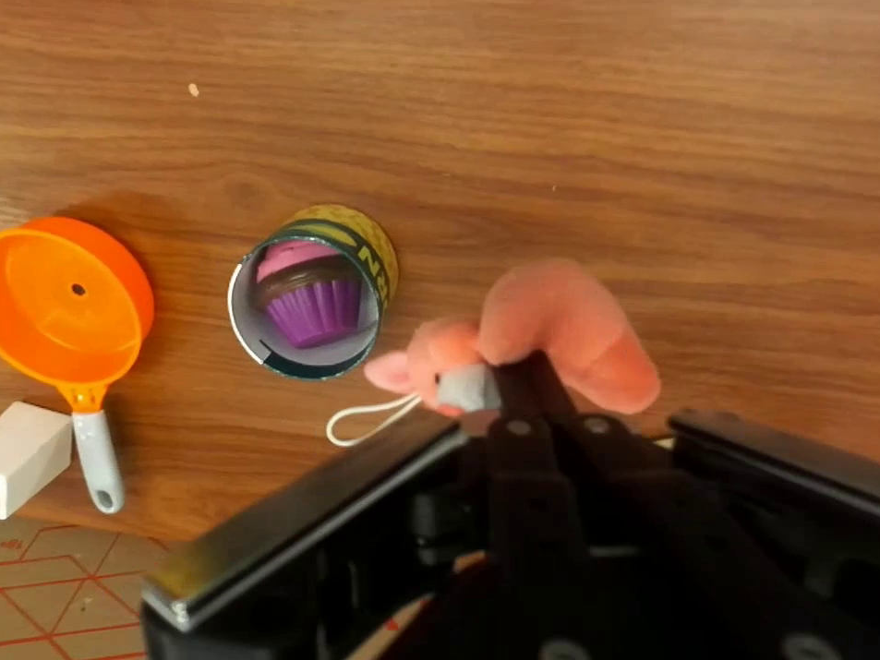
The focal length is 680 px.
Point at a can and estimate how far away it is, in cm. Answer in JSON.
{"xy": [329, 224], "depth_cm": 28.4}
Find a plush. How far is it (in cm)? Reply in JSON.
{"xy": [550, 312], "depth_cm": 16.7}
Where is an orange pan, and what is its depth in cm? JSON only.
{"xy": [58, 296], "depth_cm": 35.1}
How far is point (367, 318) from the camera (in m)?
0.29
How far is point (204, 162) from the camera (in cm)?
31.7
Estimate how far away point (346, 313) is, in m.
0.28
